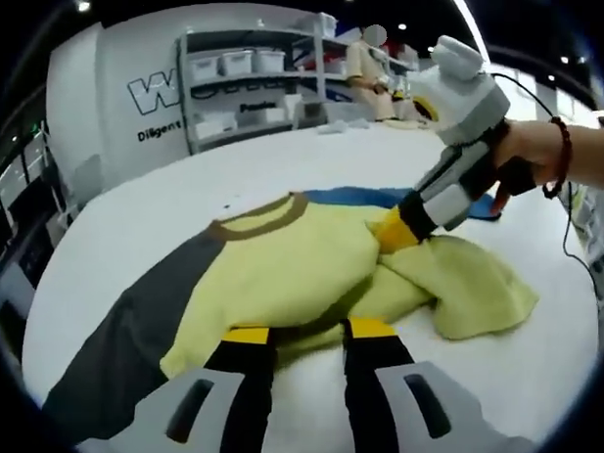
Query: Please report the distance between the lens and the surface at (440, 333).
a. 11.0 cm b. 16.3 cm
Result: a
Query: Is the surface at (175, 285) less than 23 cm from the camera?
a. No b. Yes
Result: b
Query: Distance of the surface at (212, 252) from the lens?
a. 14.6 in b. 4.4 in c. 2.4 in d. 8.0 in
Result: d
